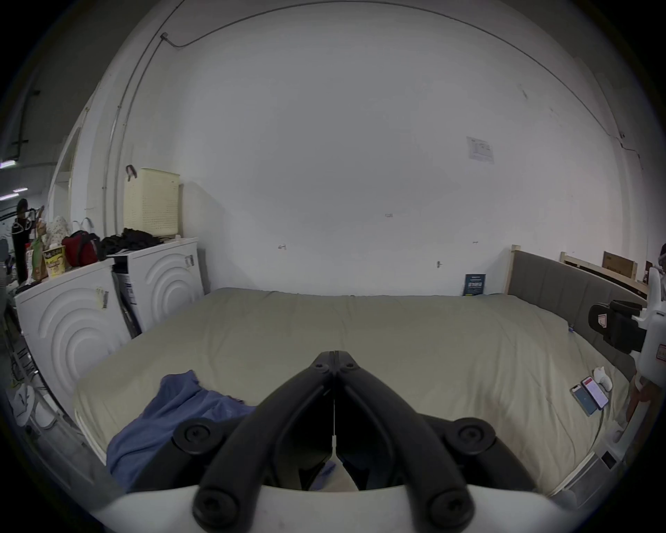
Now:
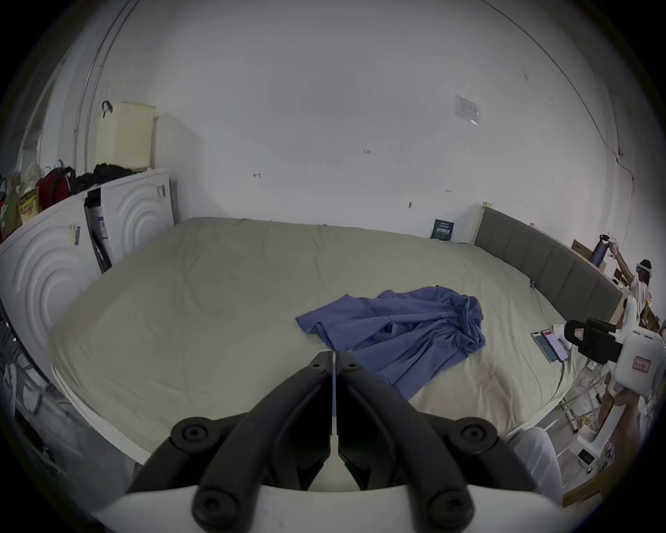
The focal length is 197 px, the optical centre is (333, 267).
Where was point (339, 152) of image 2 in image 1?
[361, 220]
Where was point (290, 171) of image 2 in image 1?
[314, 243]
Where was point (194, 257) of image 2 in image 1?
[221, 337]
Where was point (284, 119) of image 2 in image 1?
[304, 190]
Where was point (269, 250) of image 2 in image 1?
[295, 331]
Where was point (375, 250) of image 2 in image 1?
[405, 323]
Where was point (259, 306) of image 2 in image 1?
hidden
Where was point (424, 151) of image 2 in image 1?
[445, 205]
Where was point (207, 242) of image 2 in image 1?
[234, 320]
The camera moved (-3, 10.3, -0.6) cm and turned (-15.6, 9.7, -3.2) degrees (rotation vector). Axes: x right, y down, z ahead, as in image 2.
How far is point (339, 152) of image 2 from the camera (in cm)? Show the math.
Same point in image 1: (361, 220)
Lens distortion: too large to triangulate
Estimated depth ≈ 102.7 cm
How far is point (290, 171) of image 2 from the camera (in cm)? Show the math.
Same point in image 1: (314, 243)
Lens distortion: too large to triangulate
Estimated depth ≈ 106.5 cm
